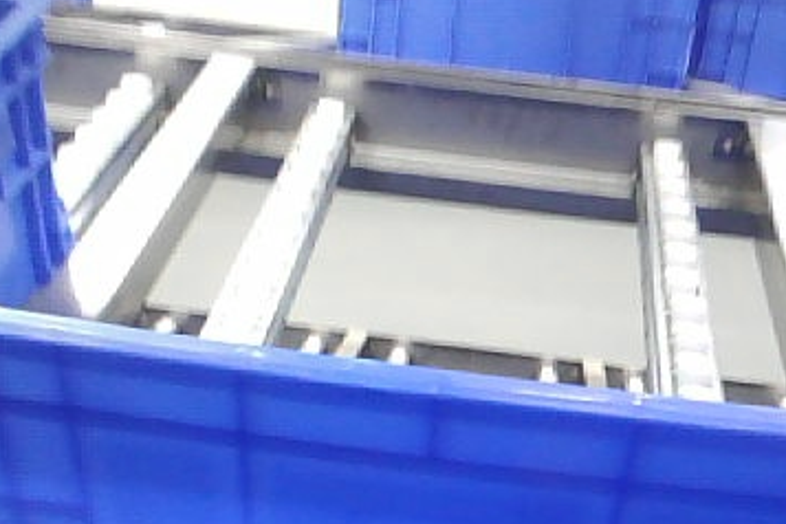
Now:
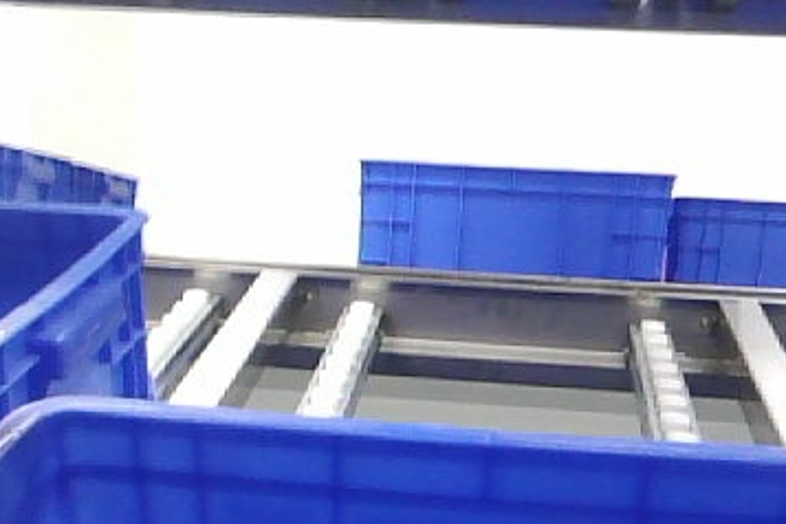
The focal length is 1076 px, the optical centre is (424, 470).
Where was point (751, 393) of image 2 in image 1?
[771, 234]
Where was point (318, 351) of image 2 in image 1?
[276, 161]
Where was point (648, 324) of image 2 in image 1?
[662, 147]
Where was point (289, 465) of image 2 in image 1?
[183, 403]
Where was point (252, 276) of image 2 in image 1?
[199, 63]
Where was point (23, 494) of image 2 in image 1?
out of view
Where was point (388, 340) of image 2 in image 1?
[361, 149]
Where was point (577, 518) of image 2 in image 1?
[545, 485]
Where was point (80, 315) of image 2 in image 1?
out of view
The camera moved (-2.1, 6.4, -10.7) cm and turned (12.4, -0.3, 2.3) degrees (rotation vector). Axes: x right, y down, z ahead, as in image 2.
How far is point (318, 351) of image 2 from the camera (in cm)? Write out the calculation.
Match in image 1: (276, 161)
Lens distortion: small
Without the rotation = (276, 161) rotated by (-12.4, 0.3, -2.3) degrees = (280, 408)
Shift in y = 408 - 351 = 57 px
Pixels from centre = 408 - 470 = -62 px
Depth = (focal length * move down - pixels from centre * move ahead) / shift = (1076 * 6.4 - (-62) * (-10.7)) / 57 = (6886.4 - 663.4) / 57 = 6223 / 57 = 109.2 cm
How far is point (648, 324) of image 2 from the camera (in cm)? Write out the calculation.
Match in image 1: (662, 147)
Lens distortion: small
Without the rotation = (662, 147) rotated by (-12.4, 0.3, -2.3) degrees = (650, 380)
Shift in y = 380 - 324 = 56 px
Pixels from centre = 380 - 470 = -90 px
Depth = (focal length * move down - pixels from centre * move ahead) / shift = (1076 * 6.4 - (-90) * (-10.7)) / 56 = (6886.4 - 963) / 56 = 5923.4 / 56 = 105.8 cm
